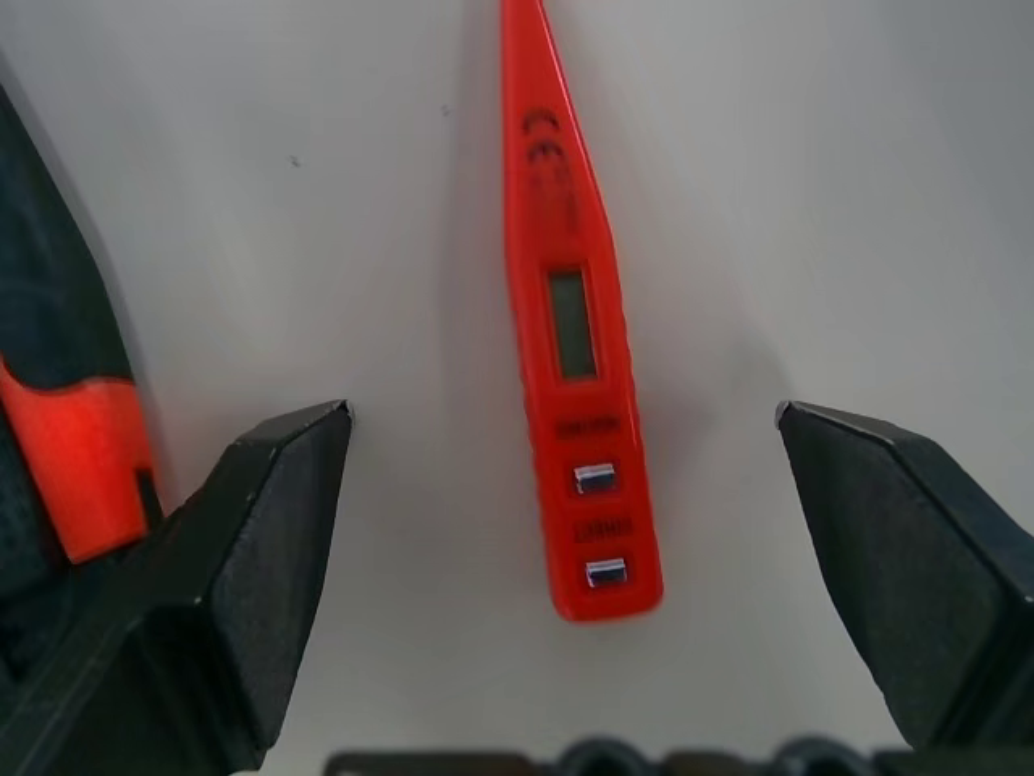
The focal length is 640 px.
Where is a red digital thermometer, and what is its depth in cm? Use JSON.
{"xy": [566, 324], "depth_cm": 9.6}
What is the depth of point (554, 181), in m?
0.095
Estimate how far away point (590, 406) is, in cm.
9.6
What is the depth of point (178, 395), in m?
0.103
